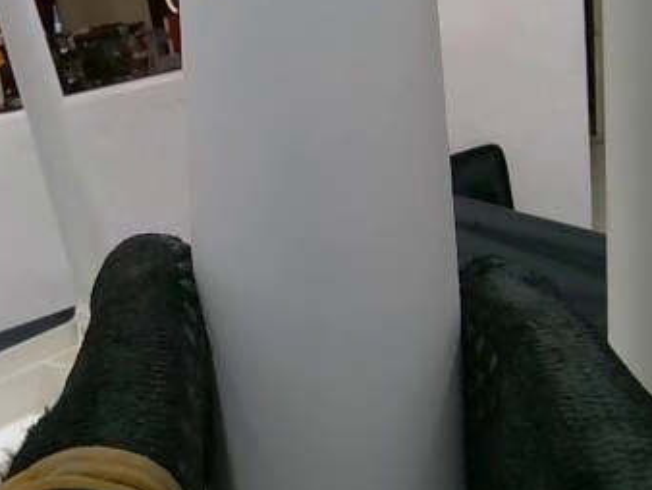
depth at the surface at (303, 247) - 7.8 cm
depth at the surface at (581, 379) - 6.9 cm
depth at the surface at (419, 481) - 8.1 cm
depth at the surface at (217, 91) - 8.1 cm
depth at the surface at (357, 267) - 7.8 cm
